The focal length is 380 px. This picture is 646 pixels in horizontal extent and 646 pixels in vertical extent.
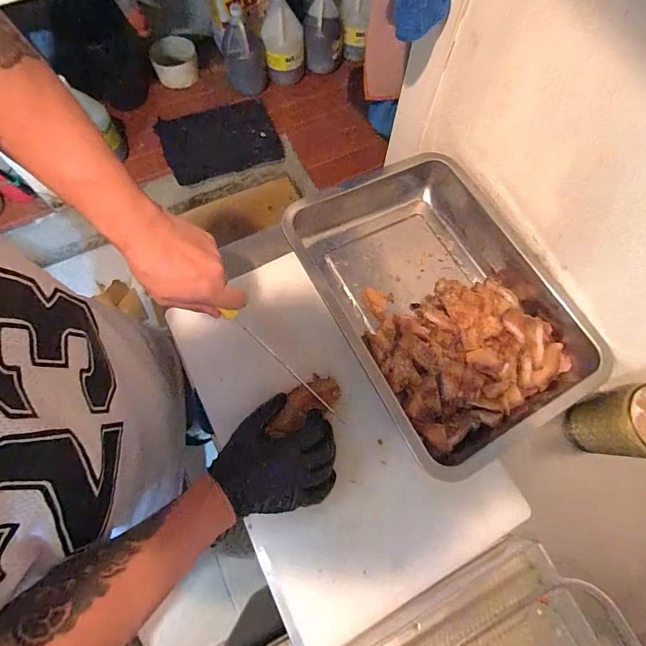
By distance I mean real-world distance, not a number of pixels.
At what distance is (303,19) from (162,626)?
1.896 m

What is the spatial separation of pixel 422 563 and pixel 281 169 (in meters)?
1.164

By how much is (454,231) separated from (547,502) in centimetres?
47.8

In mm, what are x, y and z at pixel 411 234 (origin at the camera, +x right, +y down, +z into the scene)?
(138, -137, 588)

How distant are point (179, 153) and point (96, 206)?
1.164 metres

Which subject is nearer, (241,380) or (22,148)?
(22,148)

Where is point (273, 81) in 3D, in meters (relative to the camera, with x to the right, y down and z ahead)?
(-0.172, -0.850, 1.313)

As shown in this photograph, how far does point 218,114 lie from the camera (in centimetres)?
131.7

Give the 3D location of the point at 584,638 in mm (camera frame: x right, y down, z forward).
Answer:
(270, 325, 410)

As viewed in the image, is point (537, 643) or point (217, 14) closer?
point (537, 643)

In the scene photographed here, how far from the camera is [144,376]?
452 millimetres

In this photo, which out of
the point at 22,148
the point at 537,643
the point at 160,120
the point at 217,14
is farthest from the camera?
the point at 160,120

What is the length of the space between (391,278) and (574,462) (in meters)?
0.443

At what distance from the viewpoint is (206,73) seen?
1.362 meters

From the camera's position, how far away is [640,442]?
402mm

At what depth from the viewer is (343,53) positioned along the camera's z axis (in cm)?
131.5

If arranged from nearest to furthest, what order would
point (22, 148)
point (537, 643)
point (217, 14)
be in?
point (22, 148), point (537, 643), point (217, 14)

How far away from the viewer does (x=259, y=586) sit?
1044mm

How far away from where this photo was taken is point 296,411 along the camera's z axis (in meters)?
0.485

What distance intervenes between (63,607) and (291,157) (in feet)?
4.024

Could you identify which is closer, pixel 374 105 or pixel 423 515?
pixel 423 515

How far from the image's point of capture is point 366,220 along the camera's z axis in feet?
1.900

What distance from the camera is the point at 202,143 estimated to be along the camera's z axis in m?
1.330
